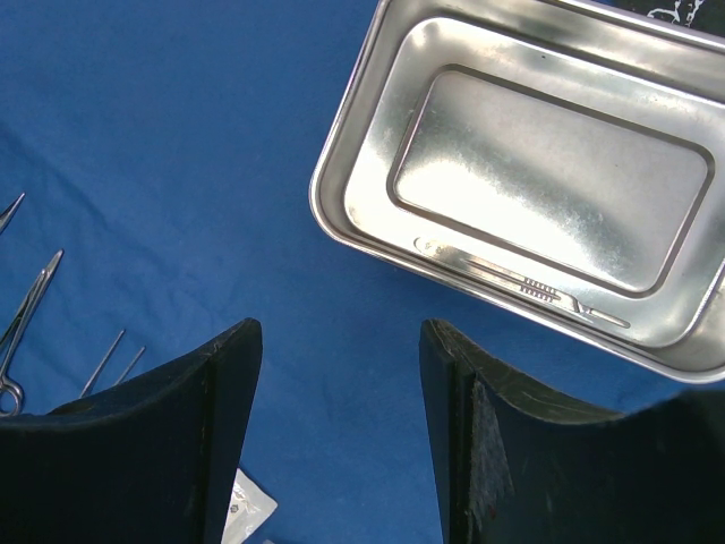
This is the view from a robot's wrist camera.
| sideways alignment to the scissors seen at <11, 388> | 26.2 centimetres left. |
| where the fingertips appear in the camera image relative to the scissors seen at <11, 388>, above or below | Above. |
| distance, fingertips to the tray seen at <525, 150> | 18.4 centimetres. |
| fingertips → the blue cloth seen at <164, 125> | 24.0 centimetres. |
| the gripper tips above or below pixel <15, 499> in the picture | Above. |
